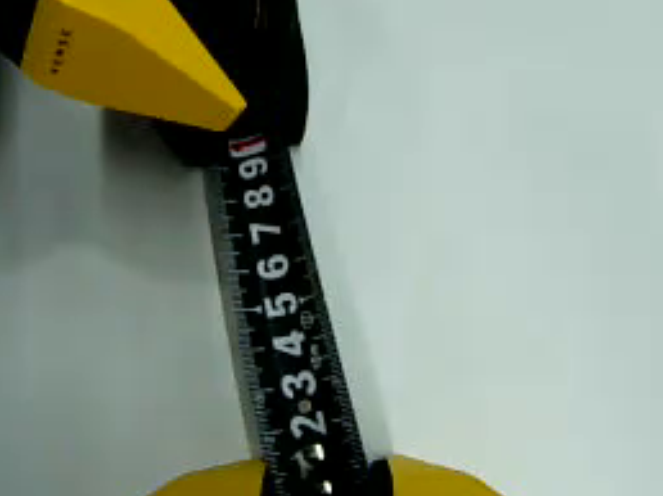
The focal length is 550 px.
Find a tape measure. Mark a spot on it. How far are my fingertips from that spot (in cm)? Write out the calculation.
Where the fingertips would meet: at (339, 441), depth ≈ 12.5 cm
Tape measure: at (296, 394), depth ≈ 11.0 cm
Forward = object depth - fingertip depth = 11.0 - 12.5 = -1.5 cm
Right of the fingertips ≈ -1.0 cm
Down from the fingertips ≈ -1.9 cm
Total distance = √(forward² + right² + down²) = √((-1.5)² + (-1.0)² + (-1.9)²) = 2.6 cm
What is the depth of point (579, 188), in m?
0.149
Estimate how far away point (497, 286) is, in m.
0.138
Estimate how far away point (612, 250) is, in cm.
14.1
